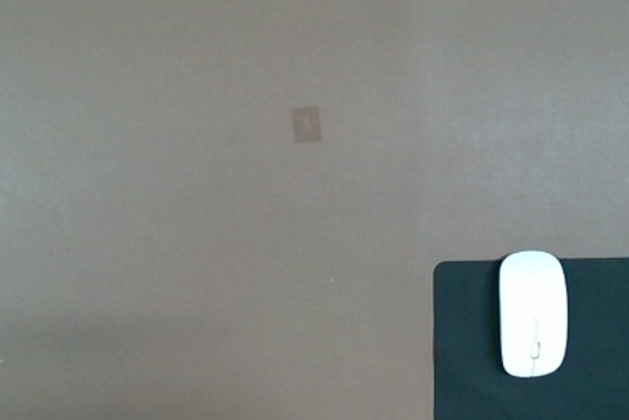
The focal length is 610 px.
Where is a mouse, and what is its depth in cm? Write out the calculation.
Position in the image: (530, 276)
Edge pixels: (533, 250), (533, 376)
Span in the image = 376 - 250 = 126 px
True span ≈ 11.1 cm
Depth = focal length * true span / span in the image = 610 * 11.1 / 126 = 53.7 cm
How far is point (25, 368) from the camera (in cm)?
55.0
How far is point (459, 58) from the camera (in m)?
0.521
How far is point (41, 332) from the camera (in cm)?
54.6
